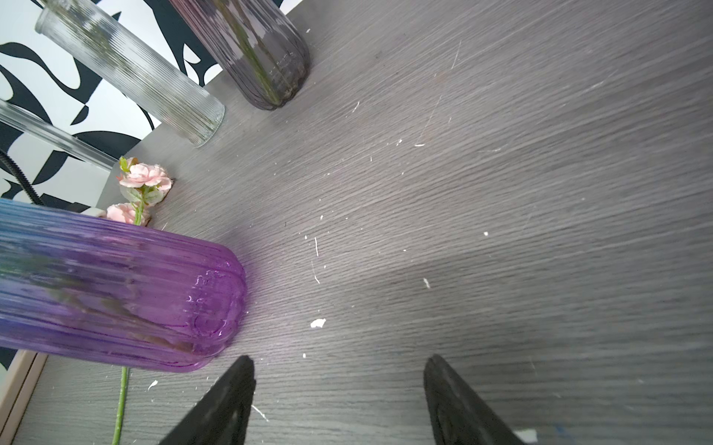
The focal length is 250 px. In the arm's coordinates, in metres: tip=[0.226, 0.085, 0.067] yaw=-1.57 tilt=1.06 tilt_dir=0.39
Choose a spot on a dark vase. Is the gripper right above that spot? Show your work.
Dark vase: at (262, 58)
Where the gripper would land: (400, 364)
Offset right in the image ≈ -0.099 m
Offset up in the image ≈ 0.269 m
Image right, in the arm's axes = (cos(yaw), sin(yaw)) = (cos(-1.57), sin(-1.57)) = (0.001, -1.000)
Image up, in the arm's axes = (-sin(yaw), cos(yaw)) = (1.000, 0.001)
Move = offset right × image right + offset up × image up = -0.099 × (0.001, -1.000) + 0.269 × (1.000, 0.001) = (0.269, 0.099) m
Goal = tip + move = (0.226, 0.085) + (0.269, 0.099) = (0.495, 0.184) m
Distance to move = √(0.269² + 0.099²) = 0.287 m
Lined up (within 0.02 m)? 0.287 ≥ 0.02, so no
